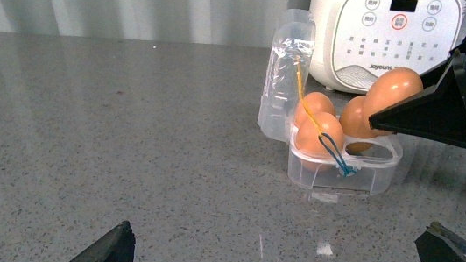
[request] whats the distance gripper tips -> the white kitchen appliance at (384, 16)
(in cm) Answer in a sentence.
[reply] The distance from the fingertips to the white kitchen appliance at (384, 16) is 42.1 cm.
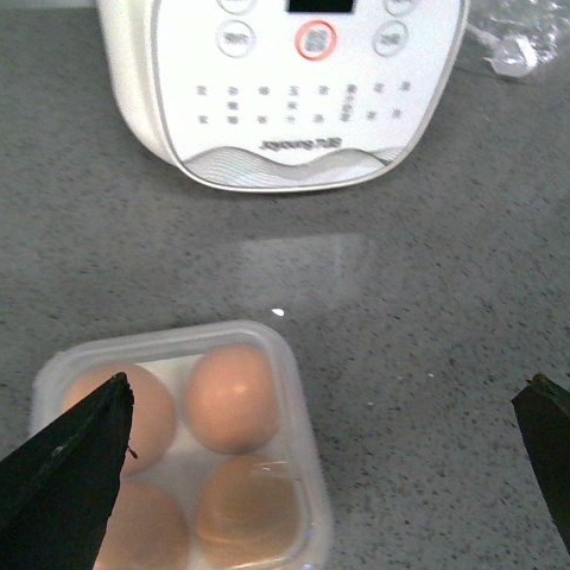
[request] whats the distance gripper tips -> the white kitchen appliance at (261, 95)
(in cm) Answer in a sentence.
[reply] The distance from the fingertips to the white kitchen appliance at (261, 95) is 18.0 cm.
